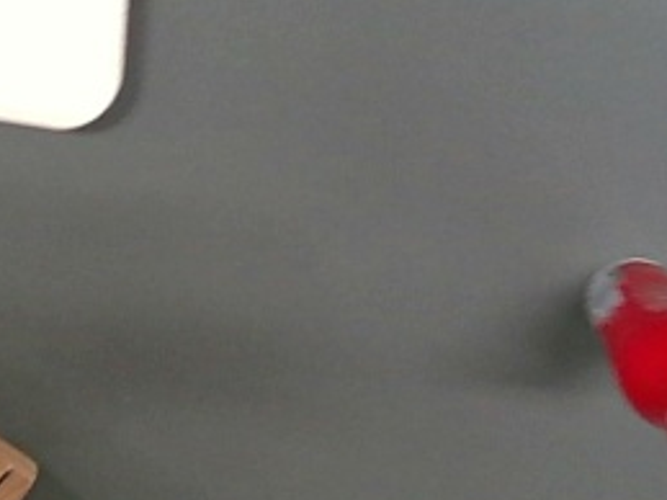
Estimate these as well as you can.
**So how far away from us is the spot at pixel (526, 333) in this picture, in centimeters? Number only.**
57.6

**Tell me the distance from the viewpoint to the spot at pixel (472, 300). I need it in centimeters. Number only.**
57.4

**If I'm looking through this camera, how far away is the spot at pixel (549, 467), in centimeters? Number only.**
59.6

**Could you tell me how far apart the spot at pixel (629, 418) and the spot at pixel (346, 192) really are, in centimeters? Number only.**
21.6

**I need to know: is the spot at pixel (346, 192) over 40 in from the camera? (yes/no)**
no

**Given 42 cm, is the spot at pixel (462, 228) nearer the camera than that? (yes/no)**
no

